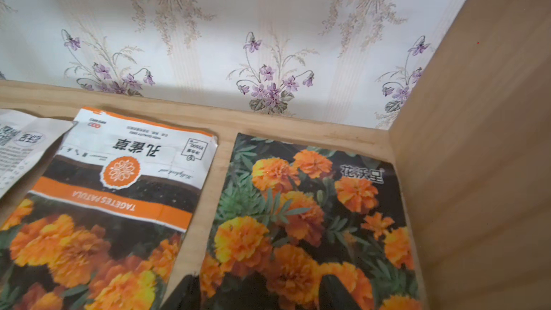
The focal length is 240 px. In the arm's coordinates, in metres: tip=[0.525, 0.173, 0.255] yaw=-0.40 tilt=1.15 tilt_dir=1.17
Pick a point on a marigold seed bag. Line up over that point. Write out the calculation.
Marigold seed bag: at (303, 233)
Where the gripper would land: (256, 302)
Gap right in the picture: about 0.028 m
Gap up in the picture: about 0.032 m
Picture right, in the arm's axes = (cos(yaw), sin(yaw)) = (cos(-0.40), sin(-0.40)) = (0.921, -0.389)
Picture up, in the arm's axes = (-sin(yaw), cos(yaw)) = (0.389, 0.921)
Move = gap right * picture right + gap up * picture up = 0.028 * (0.921, -0.389) + 0.032 * (0.389, 0.921) = (0.038, 0.019) m
New position = tip + move = (0.525, 0.173) + (0.038, 0.019) = (0.563, 0.192) m
Length of the move = sqrt(0.038^2 + 0.019^2) = 0.042 m
Lined up before the move (within 0.02 m)? 0.042 >= 0.02, so no
